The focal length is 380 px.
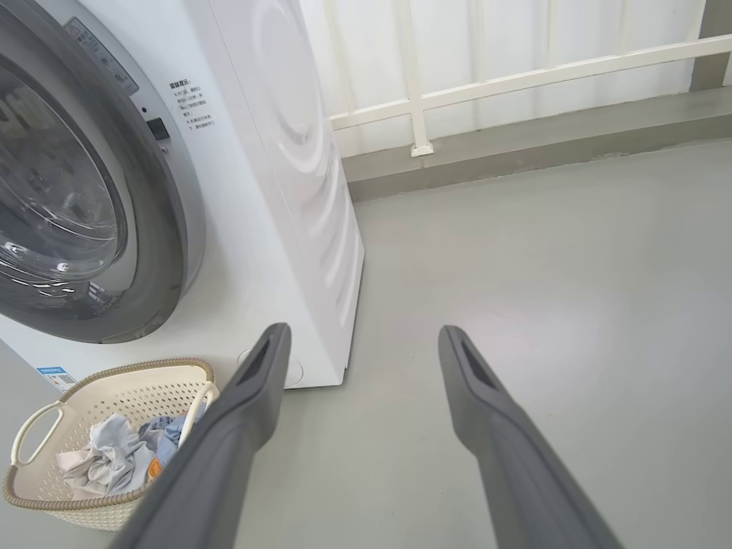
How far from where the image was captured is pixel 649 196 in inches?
34.04

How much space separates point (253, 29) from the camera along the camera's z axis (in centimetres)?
42.4

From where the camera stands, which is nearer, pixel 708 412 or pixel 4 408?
pixel 708 412

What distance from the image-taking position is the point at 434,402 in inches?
22.44

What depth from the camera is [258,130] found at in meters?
0.420

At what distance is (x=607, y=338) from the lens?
1.933 feet

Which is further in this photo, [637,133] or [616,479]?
[637,133]

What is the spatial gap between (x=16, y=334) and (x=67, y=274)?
0.726 feet

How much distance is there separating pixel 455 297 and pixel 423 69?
2.474ft

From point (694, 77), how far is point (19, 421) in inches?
76.42

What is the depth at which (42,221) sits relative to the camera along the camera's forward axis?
1.651 feet

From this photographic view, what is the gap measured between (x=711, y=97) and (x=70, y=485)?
1.712 m

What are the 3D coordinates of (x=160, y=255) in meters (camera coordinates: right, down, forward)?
(-0.226, -0.021, 0.405)

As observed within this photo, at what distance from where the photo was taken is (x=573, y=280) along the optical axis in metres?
0.710

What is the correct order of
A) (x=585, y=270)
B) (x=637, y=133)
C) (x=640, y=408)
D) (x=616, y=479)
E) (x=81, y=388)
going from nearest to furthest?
1. (x=616, y=479)
2. (x=640, y=408)
3. (x=81, y=388)
4. (x=585, y=270)
5. (x=637, y=133)

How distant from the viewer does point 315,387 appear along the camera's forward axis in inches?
25.43

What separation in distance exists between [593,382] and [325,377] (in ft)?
1.272

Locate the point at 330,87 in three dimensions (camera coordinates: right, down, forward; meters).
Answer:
(-0.108, -0.574, 1.146)

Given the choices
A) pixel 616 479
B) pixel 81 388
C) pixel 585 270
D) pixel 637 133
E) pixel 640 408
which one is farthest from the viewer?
pixel 637 133

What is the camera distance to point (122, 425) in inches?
21.52

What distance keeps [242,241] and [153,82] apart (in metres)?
0.185

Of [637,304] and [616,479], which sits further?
[637,304]

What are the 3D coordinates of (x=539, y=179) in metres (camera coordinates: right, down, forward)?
(0.479, -0.262, 1.054)
